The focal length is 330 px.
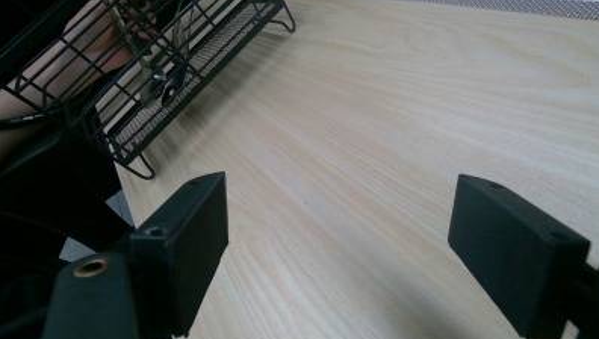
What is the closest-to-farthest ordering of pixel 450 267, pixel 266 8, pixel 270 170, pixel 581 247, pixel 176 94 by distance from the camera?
pixel 581 247 → pixel 450 267 → pixel 270 170 → pixel 176 94 → pixel 266 8

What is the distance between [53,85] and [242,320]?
41.8 cm

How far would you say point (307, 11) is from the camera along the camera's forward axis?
0.329m

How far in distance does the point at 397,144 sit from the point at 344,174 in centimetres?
3.5

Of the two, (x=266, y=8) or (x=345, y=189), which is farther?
(x=266, y=8)

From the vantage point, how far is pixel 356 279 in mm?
154

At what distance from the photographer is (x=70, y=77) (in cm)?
42.6

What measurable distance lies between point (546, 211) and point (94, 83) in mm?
536

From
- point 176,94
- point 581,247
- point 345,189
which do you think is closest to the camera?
point 581,247

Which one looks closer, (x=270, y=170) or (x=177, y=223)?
(x=177, y=223)

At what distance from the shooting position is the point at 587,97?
144 mm

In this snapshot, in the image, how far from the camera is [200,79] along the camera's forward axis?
28.7cm

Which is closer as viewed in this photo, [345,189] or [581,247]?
[581,247]

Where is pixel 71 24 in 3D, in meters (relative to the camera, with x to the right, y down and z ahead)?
(-0.287, -0.182, 0.417)

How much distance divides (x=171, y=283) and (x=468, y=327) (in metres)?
0.112

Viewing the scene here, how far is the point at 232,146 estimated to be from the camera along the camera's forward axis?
267mm

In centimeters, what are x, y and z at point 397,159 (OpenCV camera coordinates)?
(5.4, -0.5, 17.9)

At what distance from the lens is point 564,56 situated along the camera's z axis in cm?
16.0

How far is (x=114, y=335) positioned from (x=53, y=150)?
46.2 centimetres

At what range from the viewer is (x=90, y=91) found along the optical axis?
18.71 inches

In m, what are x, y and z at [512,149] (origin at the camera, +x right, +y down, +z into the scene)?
(0.099, -0.010, 0.149)

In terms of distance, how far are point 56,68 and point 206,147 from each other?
28.0 centimetres

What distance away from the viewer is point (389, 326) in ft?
0.446
